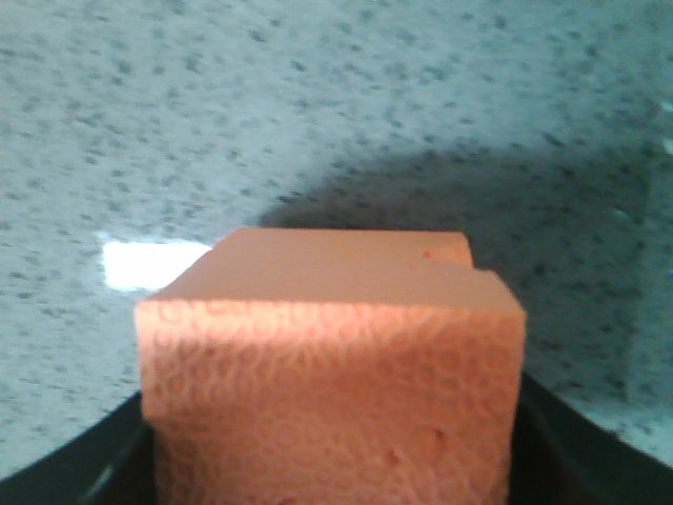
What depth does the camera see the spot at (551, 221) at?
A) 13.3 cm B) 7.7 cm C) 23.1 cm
A)
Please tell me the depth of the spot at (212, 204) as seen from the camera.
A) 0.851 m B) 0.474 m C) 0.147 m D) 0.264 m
C)
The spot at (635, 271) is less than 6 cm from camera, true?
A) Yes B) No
B)
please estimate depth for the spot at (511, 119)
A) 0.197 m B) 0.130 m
B)
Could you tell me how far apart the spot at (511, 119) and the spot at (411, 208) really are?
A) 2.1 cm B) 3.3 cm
B)
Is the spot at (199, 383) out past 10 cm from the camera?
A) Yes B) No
B)
